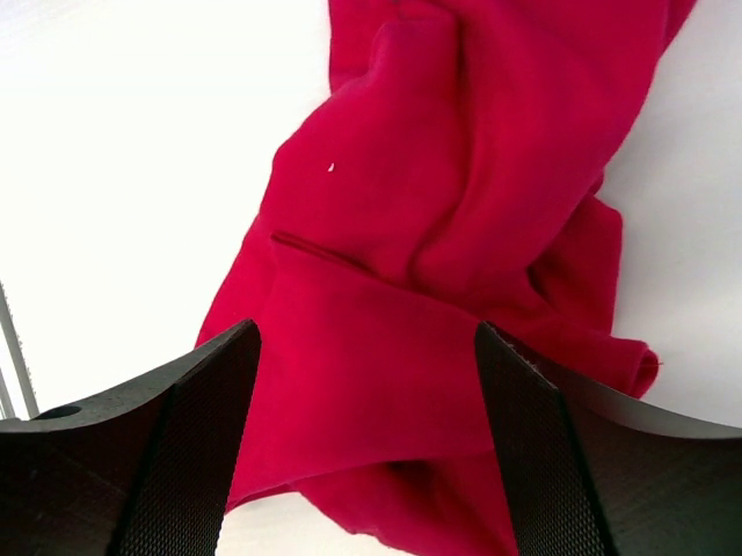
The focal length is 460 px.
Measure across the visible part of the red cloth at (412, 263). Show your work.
Real size ≈ 15.0 cm
Endpoints: (242, 247), (616, 283)
Size in the image = √((616 − 242)² + (283 − 247)²) = 376 px
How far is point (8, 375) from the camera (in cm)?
26.7
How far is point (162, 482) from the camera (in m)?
0.084
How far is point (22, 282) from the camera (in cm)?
25.9
